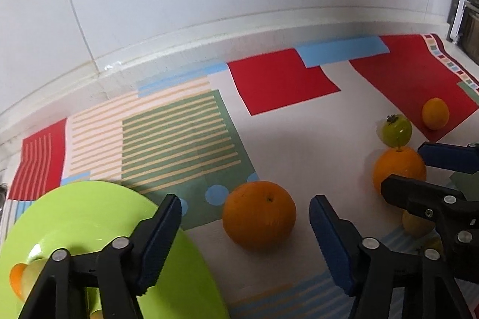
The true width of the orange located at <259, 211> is 39 millimeters.
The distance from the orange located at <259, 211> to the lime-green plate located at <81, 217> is 134 millimeters.
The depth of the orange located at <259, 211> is 113 millimeters.
